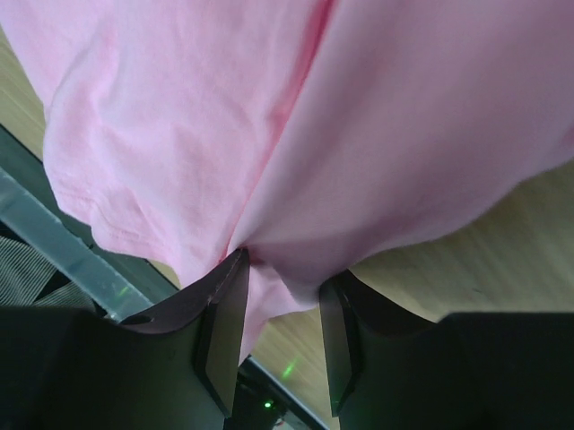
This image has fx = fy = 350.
Operator: The pink t-shirt seen at <403, 107>: more than 1.7 in from the lens or not? (yes/no)
Robot: Yes
Operator: Would you say the point at <431, 46> is behind the point at <138, 291>, depth-wise, from the camera's view? (yes/no)
Robot: No
Operator: Between the pink t-shirt seen at <403, 107> and the point at <529, 223>, what's the distance?
Robot: Approximately 1.8 in
Operator: Camera-wise, the point at <529, 223> or the point at <435, 249>, which is closer?
Robot: The point at <529, 223>
Operator: Roughly how far is the point at <138, 291> from the point at <456, 145> in the actual scene?
Robot: Approximately 16.0 in
Operator: Estimate depth: the point at <16, 155>.
Robot: Approximately 12.2 in
